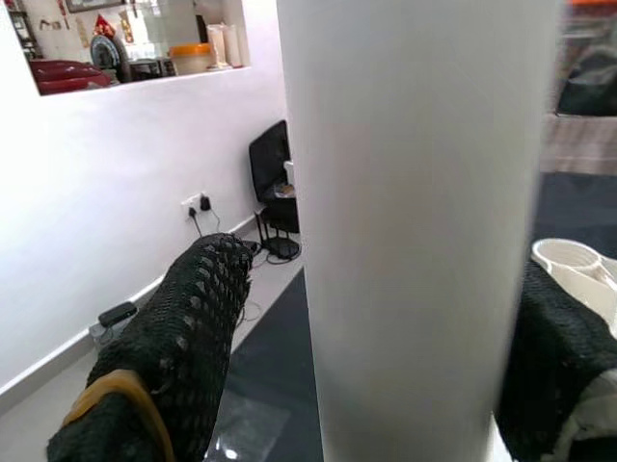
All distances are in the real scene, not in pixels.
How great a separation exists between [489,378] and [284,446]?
230 millimetres

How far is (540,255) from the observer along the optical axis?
429 mm

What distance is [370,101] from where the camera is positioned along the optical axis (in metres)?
0.053

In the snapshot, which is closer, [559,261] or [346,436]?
[346,436]

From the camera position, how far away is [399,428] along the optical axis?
0.066 meters

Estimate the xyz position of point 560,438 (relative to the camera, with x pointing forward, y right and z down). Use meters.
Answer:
(0.060, 0.039, 0.033)

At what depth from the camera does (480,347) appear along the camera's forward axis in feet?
0.197

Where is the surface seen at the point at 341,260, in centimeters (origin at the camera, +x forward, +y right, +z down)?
(6.1, 0.5, 0.5)

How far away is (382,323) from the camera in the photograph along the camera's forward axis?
0.197 ft

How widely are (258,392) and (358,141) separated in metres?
0.279

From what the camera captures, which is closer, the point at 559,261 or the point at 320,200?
the point at 320,200

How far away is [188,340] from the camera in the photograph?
0.063 meters

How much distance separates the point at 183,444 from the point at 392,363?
0.036 m

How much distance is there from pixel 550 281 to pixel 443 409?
3.0cm

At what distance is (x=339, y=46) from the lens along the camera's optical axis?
5.3cm

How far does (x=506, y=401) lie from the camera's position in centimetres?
6.8

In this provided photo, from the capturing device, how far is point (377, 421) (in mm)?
67

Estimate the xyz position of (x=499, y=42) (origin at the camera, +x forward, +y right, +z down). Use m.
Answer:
(0.049, 0.024, -0.023)

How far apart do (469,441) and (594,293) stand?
37.8 cm

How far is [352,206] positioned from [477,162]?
19mm
